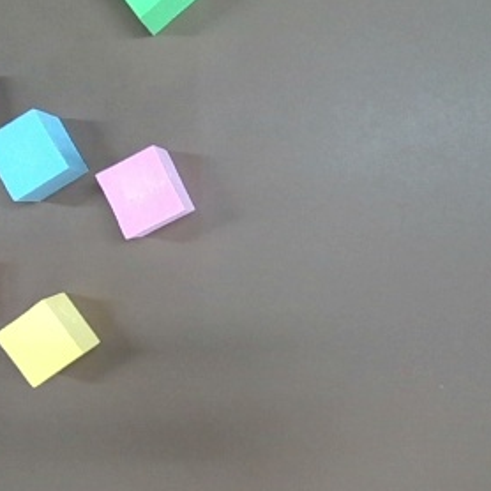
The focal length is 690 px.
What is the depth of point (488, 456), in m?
0.692
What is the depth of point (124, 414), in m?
0.708
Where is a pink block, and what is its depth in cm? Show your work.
Pixel: (147, 195)
Endpoints: (127, 157), (161, 225)
Size in the image = sqrt((161 - 127)^2 + (225 - 157)^2) = 76 px
Actual size ≈ 6.6 cm
Depth = focal length * actual size / size in the image = 690 * 6.6 / 76 = 59.9 cm
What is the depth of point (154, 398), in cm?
70.3
